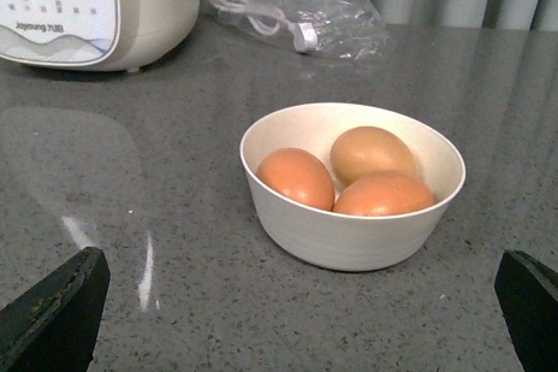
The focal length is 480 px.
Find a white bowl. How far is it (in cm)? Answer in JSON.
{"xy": [332, 240], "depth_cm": 22.4}
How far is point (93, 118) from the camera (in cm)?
39.3
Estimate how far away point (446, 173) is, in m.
0.255
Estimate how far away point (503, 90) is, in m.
0.461
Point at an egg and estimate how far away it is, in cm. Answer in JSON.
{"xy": [292, 172], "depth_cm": 25.1}
